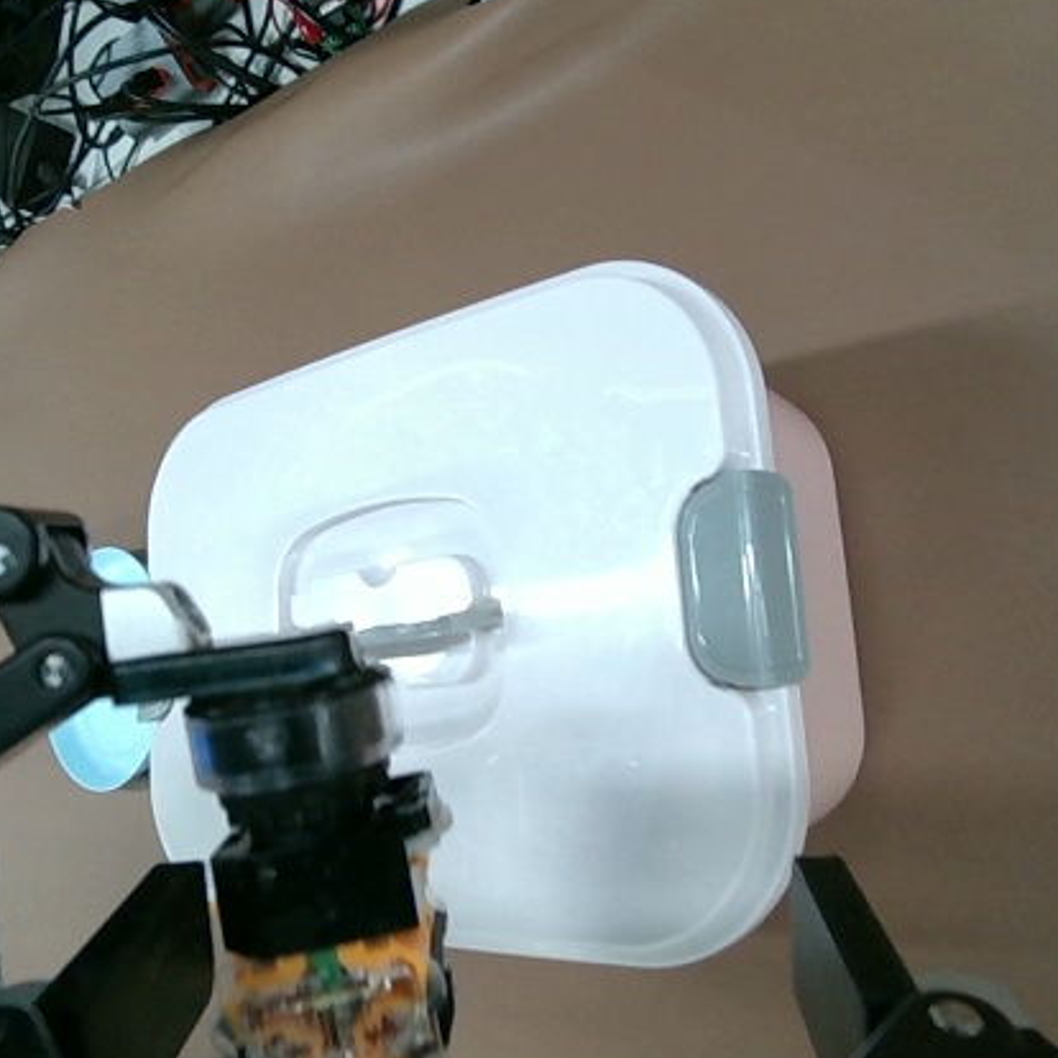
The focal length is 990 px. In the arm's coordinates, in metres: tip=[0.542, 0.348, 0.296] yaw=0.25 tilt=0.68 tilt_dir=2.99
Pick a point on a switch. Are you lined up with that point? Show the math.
Switch: at (325, 926)
Going straight down, the gripper lands at: (973, 735)
Gap right in the picture ≈ -0.023 m
Gap up in the picture ≈ -0.008 m
Picture right, in the arm's axes = (cos(yaw), sin(yaw)) = (cos(0.25), sin(0.25)) = (0.969, 0.247)
Picture up, in the arm's axes = (-sin(yaw), cos(yaw)) = (-0.247, 0.969)
Move = gap right × picture right + gap up × picture up = -0.023 × (0.969, 0.247) + (-0.008) × (-0.247, 0.969) = (-0.020, -0.013) m
New position = tip + move = (0.542, 0.348) + (-0.020, -0.013) = (0.522, 0.335) m
Distance to move = √((-0.020)² + (-0.013)²) = 0.024 m
Lined up (within 0.02 m)? 0.024 ≥ 0.02, so no
